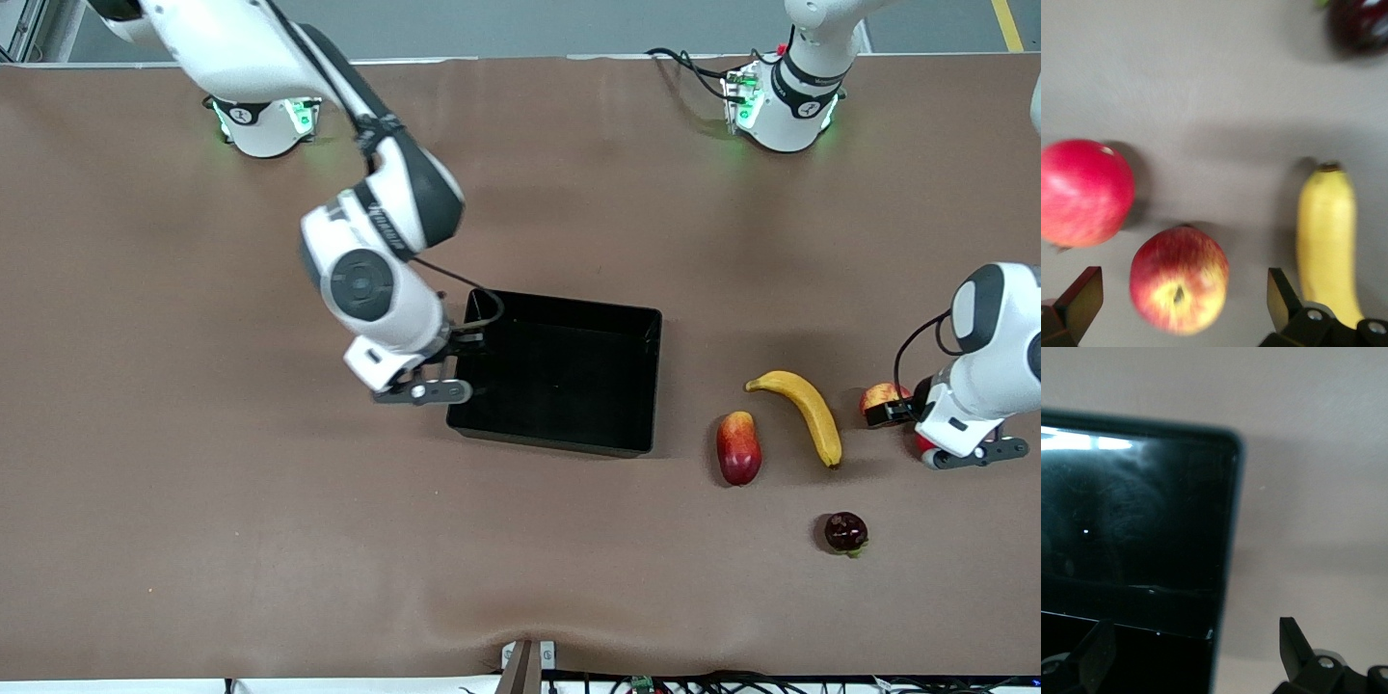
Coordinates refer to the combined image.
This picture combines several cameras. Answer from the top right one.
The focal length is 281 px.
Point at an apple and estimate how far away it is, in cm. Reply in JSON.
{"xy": [1179, 279], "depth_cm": 18.1}
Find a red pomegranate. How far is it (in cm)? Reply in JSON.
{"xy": [1078, 191], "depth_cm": 17.4}
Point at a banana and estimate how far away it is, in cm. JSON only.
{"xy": [1326, 246], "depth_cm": 19.6}
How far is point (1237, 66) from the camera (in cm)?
21.2
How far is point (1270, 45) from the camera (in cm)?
20.7
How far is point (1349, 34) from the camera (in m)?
0.17
